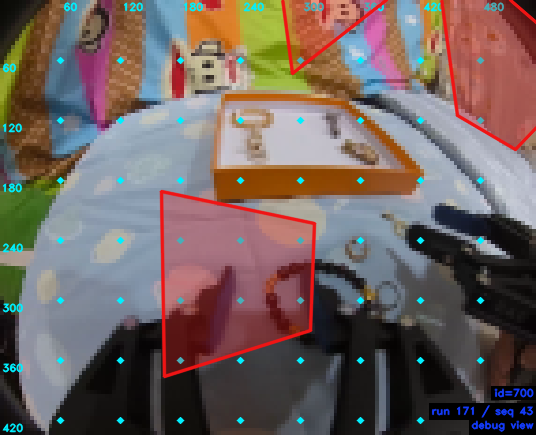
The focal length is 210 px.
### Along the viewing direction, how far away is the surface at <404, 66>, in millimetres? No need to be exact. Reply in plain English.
The distance between the lens and the surface at <404, 66> is 482mm.

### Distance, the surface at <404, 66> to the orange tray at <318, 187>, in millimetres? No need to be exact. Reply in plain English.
The 3D distance between the surface at <404, 66> and the orange tray at <318, 187> comes to 781mm.

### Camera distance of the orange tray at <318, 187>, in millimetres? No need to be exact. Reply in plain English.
Seen from the camera, the orange tray at <318, 187> lies at a depth of 164mm.

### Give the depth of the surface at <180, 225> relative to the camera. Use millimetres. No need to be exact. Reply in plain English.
The depth of the surface at <180, 225> is 147mm.

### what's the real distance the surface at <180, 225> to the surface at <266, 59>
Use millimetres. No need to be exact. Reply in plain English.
Between the surface at <180, 225> and the surface at <266, 59>, the distance is 467mm.

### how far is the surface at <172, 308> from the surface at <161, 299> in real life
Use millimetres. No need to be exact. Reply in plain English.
The actual distance between the surface at <161, 299> and the surface at <172, 308> is close to 10mm.

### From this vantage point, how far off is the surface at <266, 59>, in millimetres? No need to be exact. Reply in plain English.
From the lens, the surface at <266, 59> is about 395mm away.

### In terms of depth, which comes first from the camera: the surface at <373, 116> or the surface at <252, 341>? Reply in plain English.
In this photo, of the surface at <373, 116> and the surface at <252, 341>, the one closer to the camera is the surface at <252, 341>.

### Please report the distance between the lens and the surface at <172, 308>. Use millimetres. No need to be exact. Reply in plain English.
From the lens, the surface at <172, 308> is about 107mm away.

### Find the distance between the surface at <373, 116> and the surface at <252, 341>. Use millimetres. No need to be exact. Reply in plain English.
Between the surface at <373, 116> and the surface at <252, 341>, the distance is 423mm.

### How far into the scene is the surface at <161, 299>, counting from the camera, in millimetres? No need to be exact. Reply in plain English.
Seen from the camera, the surface at <161, 299> lies at a depth of 110mm.

